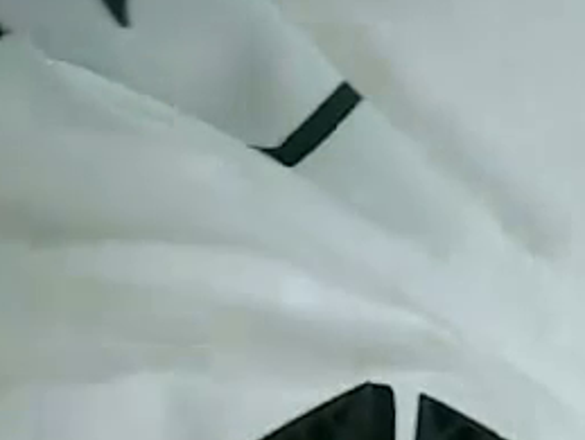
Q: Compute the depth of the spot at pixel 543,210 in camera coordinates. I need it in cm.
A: 19.0
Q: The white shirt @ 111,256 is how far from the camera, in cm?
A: 19.2
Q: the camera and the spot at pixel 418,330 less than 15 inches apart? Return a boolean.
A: True
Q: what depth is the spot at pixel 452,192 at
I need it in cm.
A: 18.9
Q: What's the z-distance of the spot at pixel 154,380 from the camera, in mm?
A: 199
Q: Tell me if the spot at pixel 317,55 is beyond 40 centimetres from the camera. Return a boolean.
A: False
